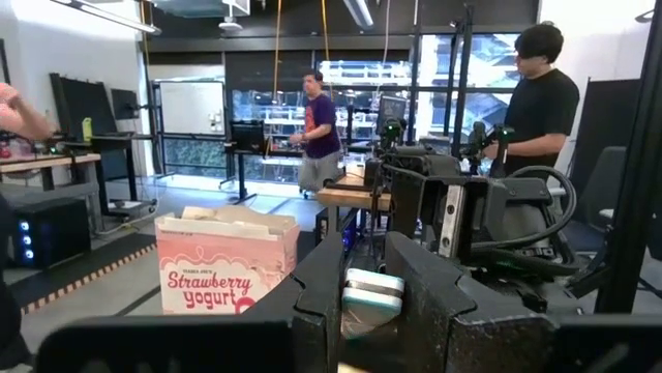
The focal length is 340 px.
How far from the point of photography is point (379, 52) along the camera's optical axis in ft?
14.853

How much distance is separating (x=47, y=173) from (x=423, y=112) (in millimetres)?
4149

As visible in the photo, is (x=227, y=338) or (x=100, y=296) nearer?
(x=227, y=338)

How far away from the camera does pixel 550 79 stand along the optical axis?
191.5 centimetres

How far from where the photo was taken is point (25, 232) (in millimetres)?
2637

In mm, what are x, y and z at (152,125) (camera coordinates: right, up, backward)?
(-2607, 917, -4774)

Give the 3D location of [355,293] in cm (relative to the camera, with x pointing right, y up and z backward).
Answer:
(0.5, -2.7, -8.6)

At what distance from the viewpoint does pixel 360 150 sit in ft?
11.924

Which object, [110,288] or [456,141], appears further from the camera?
[110,288]

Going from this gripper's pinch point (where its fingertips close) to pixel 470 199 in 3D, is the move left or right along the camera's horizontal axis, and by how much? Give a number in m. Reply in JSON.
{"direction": "right", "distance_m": 0.080}

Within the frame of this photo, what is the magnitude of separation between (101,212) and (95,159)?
735 mm

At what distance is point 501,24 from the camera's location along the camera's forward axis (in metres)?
4.326

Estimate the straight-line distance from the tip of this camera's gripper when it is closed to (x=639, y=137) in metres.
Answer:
0.597

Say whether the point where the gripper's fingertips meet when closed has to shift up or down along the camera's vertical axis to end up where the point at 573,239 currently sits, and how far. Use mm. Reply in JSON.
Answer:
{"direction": "down", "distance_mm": 351}

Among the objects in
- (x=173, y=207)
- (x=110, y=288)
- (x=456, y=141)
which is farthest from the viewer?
(x=173, y=207)

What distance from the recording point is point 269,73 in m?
4.764

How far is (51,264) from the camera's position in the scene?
2.740 metres

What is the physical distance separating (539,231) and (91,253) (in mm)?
3662

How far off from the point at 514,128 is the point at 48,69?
4.771m

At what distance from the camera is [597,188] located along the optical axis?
8.387 ft

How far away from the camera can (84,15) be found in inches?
161.06

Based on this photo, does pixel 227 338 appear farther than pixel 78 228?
No

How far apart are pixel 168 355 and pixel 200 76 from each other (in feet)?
18.234

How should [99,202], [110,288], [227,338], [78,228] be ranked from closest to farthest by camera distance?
1. [227,338]
2. [110,288]
3. [78,228]
4. [99,202]

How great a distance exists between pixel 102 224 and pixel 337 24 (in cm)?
375.2

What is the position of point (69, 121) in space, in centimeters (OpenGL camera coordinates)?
(-272.4, 70.1, -341.1)

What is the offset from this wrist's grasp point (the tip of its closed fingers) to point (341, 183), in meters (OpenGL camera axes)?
(0.043, 0.061, -2.227)
